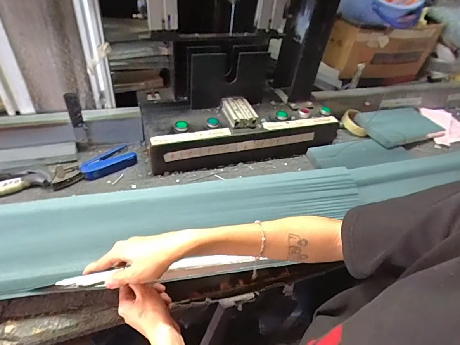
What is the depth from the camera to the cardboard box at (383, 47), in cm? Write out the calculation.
Opposite edges: (325, 47), (430, 53)
Physical size parallel to the image plane ≈ 30.8 cm
Size in pixels = sqrt((430 - 325)^2 + (53 - 47)^2) = 105 px
Focal length ≈ 310 px
Depth = focal length * physical size / size in pixels = 310 * 30.8 / 105 = 90.9 cm
